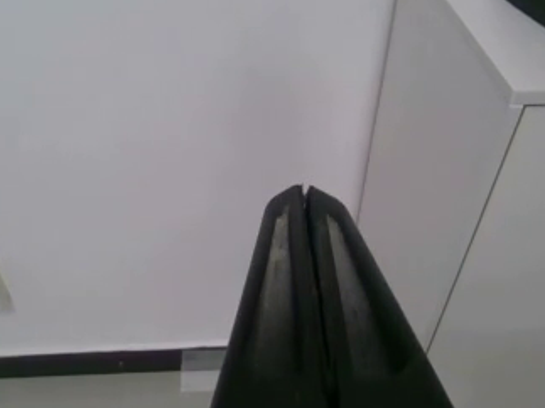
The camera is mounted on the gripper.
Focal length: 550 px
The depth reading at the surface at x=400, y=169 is 56 centimetres.
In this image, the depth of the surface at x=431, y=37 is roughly 47 centimetres.
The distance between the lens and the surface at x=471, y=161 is 39 centimetres.
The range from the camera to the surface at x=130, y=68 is 59 centimetres.
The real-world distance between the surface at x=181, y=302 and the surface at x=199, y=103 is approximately 36 centimetres.
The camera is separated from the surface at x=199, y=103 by 63 centimetres.
